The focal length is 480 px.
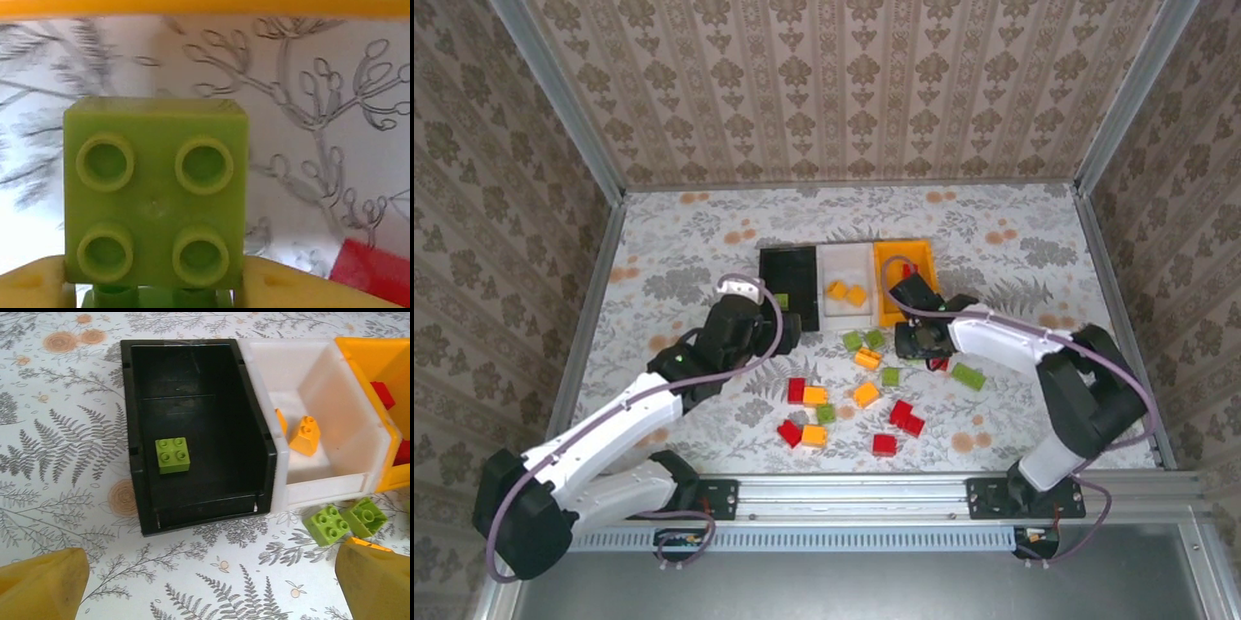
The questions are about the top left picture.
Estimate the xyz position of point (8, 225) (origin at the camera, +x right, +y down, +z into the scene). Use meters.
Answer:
(-0.052, 0.019, 0.123)

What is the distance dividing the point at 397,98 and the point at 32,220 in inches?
3.76

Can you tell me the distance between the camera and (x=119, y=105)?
0.089 meters

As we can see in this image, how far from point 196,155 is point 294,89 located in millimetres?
44

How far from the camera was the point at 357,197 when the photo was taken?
124 millimetres

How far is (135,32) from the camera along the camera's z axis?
11.2 centimetres

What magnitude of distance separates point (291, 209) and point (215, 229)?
42mm

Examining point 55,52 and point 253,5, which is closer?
point 253,5

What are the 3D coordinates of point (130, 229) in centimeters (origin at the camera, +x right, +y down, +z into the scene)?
(-1.3, 1.3, 8.5)

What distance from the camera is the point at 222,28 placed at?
113 mm

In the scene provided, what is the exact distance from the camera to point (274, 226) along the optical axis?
0.125 meters

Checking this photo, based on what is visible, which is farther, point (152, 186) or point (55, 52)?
point (55, 52)

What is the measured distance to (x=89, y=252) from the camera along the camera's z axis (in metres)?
0.085

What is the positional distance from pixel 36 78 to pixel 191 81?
39 mm

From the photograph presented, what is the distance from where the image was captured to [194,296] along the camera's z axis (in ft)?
0.293

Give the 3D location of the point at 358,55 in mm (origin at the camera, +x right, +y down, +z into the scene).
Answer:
(36, -23, 115)

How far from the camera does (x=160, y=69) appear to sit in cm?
11.4

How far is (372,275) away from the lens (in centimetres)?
11.1

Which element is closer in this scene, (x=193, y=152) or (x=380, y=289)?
(x=193, y=152)

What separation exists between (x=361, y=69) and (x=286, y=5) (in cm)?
4.2
